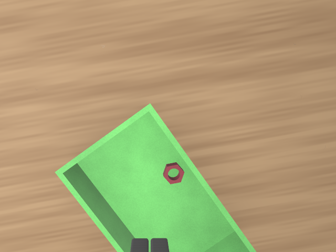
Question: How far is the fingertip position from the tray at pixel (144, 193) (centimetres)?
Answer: ~5.7cm

